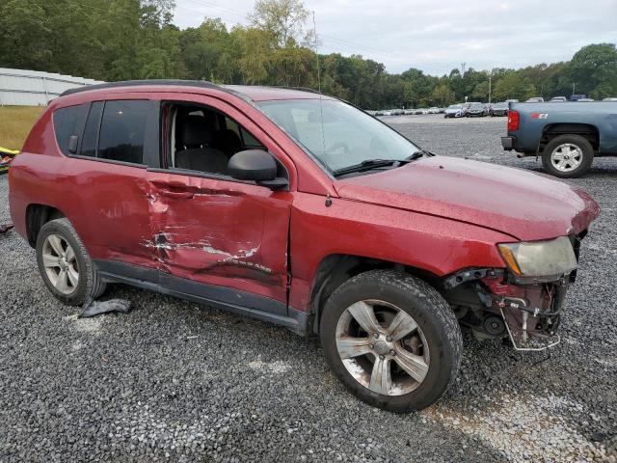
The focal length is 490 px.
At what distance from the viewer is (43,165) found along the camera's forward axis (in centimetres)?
407

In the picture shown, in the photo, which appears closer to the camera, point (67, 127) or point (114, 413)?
point (114, 413)

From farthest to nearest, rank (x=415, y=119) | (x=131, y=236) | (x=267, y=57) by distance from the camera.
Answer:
1. (x=267, y=57)
2. (x=415, y=119)
3. (x=131, y=236)

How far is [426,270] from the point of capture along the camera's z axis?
2613mm

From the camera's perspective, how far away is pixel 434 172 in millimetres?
3141

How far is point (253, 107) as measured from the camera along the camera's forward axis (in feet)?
10.2

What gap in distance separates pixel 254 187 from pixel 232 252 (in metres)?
0.45

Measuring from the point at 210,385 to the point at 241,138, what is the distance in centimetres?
194

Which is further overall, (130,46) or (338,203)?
(130,46)

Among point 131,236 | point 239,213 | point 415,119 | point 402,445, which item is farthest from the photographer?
point 415,119

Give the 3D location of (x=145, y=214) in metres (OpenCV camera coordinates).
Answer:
(-1.14, -0.12, 3.44)

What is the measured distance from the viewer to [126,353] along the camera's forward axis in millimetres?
3406

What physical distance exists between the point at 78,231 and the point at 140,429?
6.32ft

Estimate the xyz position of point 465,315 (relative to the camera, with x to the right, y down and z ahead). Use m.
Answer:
(0.89, 0.48, 2.79)

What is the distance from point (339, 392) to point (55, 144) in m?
3.03

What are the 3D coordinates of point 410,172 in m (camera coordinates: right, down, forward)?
(0.64, -0.37, 3.11)

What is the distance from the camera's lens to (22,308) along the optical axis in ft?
13.8

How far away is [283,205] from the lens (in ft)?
9.35

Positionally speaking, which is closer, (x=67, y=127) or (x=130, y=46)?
(x=67, y=127)

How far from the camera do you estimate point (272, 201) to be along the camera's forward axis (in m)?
2.89

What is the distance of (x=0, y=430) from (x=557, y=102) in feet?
31.2

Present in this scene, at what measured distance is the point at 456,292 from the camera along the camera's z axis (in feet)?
8.84

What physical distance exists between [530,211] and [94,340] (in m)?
3.04
